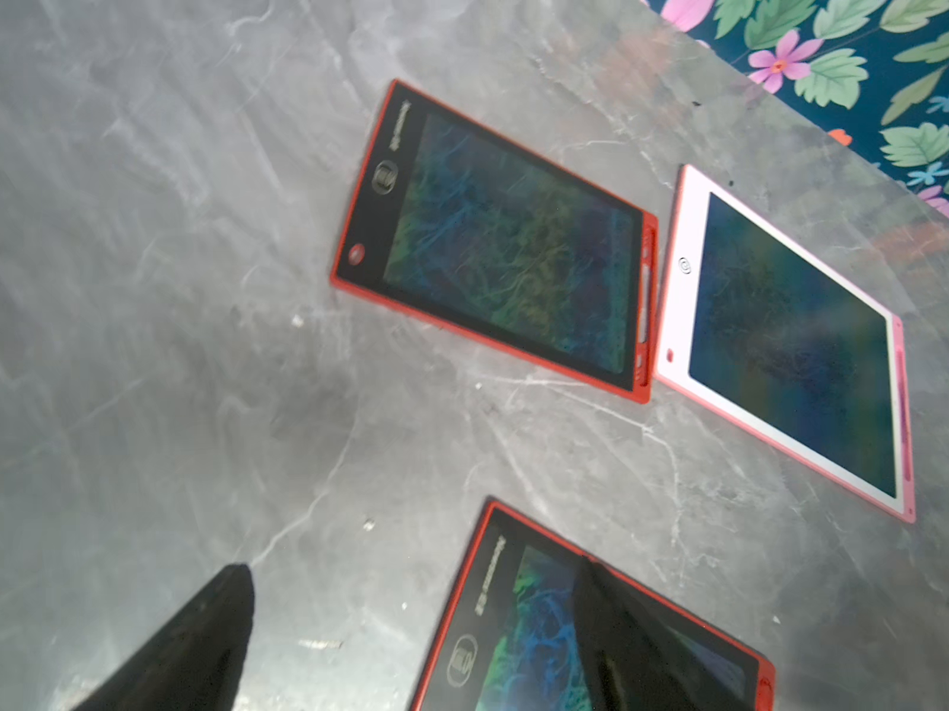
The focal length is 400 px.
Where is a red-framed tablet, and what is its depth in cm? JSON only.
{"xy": [486, 243], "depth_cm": 25.6}
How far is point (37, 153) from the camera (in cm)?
18.8
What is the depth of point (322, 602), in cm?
18.4
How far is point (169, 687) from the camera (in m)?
0.064
